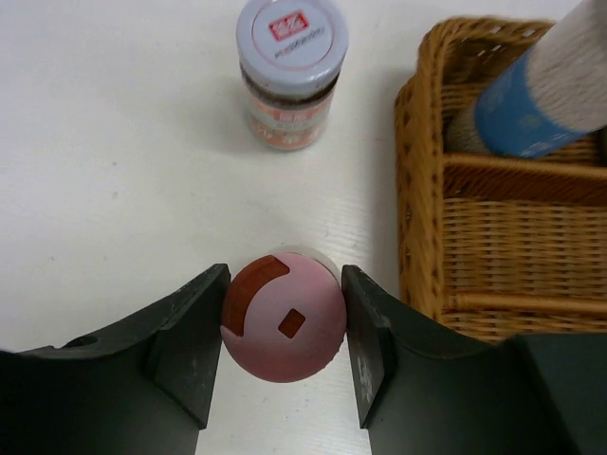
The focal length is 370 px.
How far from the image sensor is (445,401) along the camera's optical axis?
0.168 feet

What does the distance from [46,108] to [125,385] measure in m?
0.297

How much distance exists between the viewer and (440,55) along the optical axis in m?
0.238

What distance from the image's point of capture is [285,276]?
0.416 feet

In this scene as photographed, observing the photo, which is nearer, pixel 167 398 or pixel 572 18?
pixel 167 398

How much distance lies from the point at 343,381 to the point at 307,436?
0.146 ft

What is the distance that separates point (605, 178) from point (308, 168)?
198 millimetres

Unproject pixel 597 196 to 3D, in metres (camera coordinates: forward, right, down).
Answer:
(0.268, 0.220, -0.027)

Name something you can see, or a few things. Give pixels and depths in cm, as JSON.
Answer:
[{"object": "pink-lid jar", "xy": [285, 327], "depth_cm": 12.2}, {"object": "basket", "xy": [422, 218], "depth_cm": 22.2}, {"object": "white-lid jar", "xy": [291, 71], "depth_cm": 19.7}]

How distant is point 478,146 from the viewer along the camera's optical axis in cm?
24.8

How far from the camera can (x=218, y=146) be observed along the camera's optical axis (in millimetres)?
285

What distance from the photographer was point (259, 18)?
199 millimetres

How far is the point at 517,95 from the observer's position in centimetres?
20.4

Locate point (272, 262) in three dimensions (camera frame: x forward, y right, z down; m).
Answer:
(0.131, -0.008, 0.010)

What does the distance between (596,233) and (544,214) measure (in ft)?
0.141

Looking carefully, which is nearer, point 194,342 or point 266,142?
point 194,342

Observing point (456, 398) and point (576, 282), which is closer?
point (456, 398)

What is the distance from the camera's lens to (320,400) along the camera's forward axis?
0.850 ft
